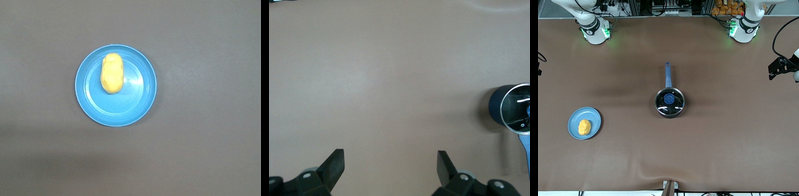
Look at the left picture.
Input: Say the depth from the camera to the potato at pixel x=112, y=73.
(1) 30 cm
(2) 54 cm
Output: 2
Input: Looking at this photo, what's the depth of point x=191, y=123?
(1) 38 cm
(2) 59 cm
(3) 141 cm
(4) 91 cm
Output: 2
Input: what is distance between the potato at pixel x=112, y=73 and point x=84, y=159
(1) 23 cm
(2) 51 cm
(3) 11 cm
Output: 1
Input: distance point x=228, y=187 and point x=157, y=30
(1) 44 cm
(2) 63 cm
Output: 1
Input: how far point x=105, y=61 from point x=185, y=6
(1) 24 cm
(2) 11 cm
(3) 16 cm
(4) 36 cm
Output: 1
